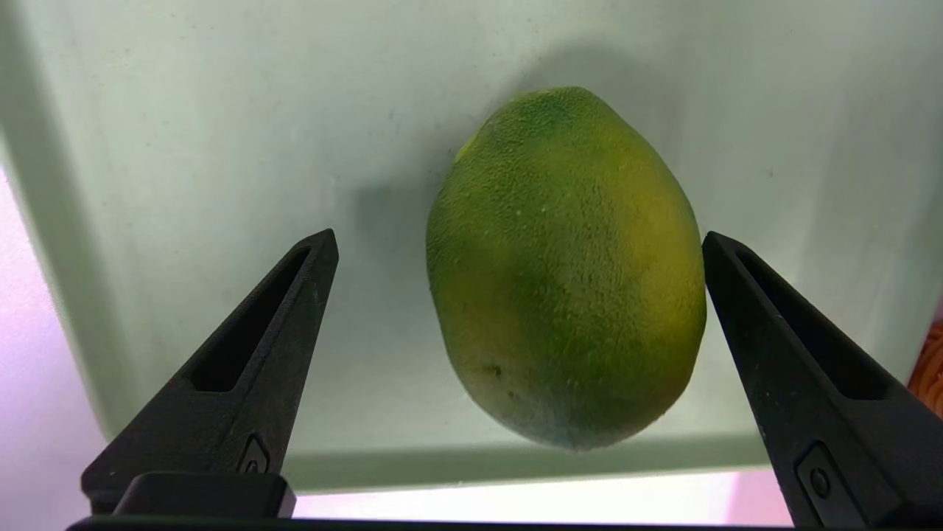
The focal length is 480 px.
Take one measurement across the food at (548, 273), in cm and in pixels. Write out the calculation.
True size ≈ 5.4 cm
Opposite edges: (435, 304), (699, 234)
Size in pixels = √((699 - 435)² + (304 - 234)²) = 273 px
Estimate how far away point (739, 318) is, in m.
0.10
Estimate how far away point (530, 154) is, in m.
0.09
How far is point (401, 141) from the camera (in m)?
0.14
